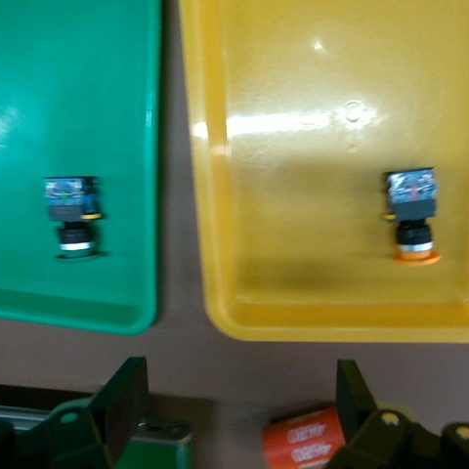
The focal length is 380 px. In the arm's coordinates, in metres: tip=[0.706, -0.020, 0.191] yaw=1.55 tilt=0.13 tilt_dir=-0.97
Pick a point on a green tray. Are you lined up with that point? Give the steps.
Green tray: pixel (58, 77)
Spot straight below the gripper: (279, 260)
Offset right in the image ≈ -0.196 m
Offset up in the image ≈ 0.166 m
Image right, in the arm's axes = (cos(yaw), sin(yaw)) = (cos(1.55), sin(1.55)) = (0.021, 1.000)
Image up, in the arm's axes = (-sin(yaw), cos(yaw)) = (-1.000, 0.021)
Move = offset right * image right + offset up * image up = -0.196 * (0.021, 1.000) + 0.166 * (-1.000, 0.021) = (-0.170, -0.193) m
Target = tip + move = (0.706, -0.020) + (-0.170, -0.193) = (0.536, -0.213) m
Length of the move = sqrt((-0.170)^2 + (-0.193)^2) = 0.257 m
Lined up (within 0.02 m)? 0.257 >= 0.02, so no
